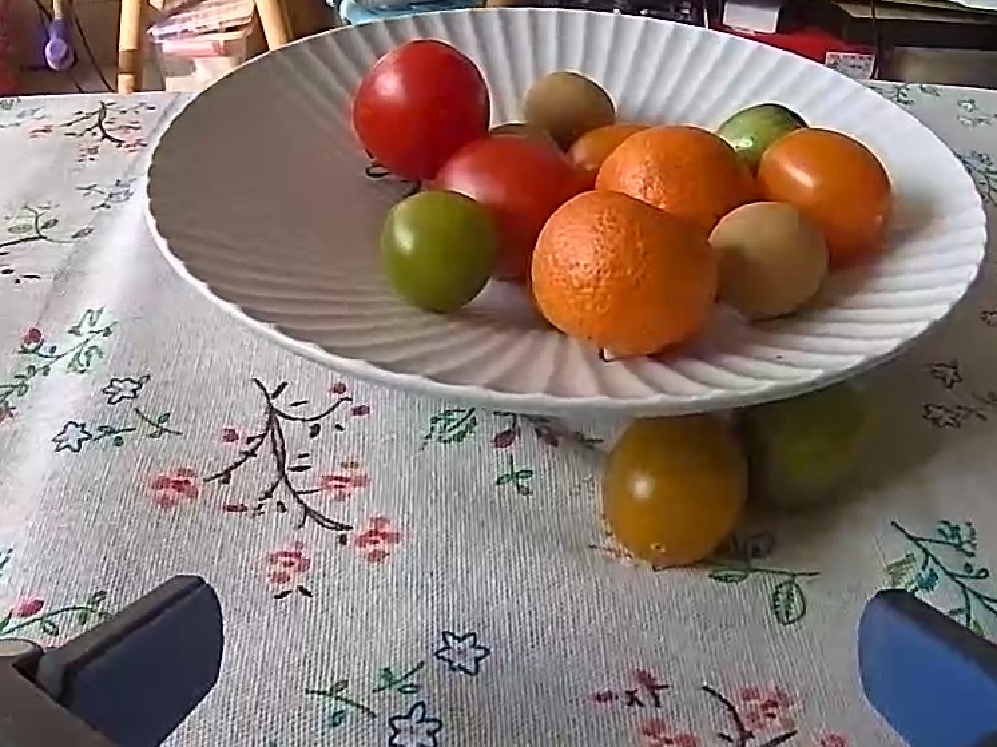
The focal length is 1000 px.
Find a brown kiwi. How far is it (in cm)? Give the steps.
Pixel: (769, 258)
Edges: (762, 200), (782, 319)
Apparent span = sqrt((782 - 762)**2 + (319 - 200)**2) = 121 px
True span ~ 2.6 cm
Distance from the camera = focal length * true span / apparent span = 1000 * 2.6 / 121 = 21.5 cm
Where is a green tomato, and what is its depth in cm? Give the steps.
Pixel: (439, 251)
Edges: (419, 308), (454, 193)
Apparent span = sqrt((454 - 419)**2 + (308 - 193)**2) = 120 px
True span ~ 2.7 cm
Distance from the camera = focal length * true span / apparent span = 1000 * 2.7 / 120 = 22.5 cm
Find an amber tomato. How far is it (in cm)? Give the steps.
Pixel: (675, 488)
Edges: (602, 490), (747, 490)
Apparent span = 747 - 602 = 145 px
True span ~ 2.7 cm
Distance from the camera = focal length * true span / apparent span = 1000 * 2.7 / 145 = 18.6 cm
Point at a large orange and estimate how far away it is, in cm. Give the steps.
Pixel: (626, 274)
Edges: (535, 245), (714, 312)
Apparent span = sqrt((714 - 535)**2 + (312 - 245)**2) = 191 px
True span ~ 3.8 cm
Distance from the camera = focal length * true span / apparent span = 1000 * 3.8 / 191 = 19.9 cm
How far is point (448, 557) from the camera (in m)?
0.19
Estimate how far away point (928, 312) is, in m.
0.19
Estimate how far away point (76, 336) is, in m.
0.23
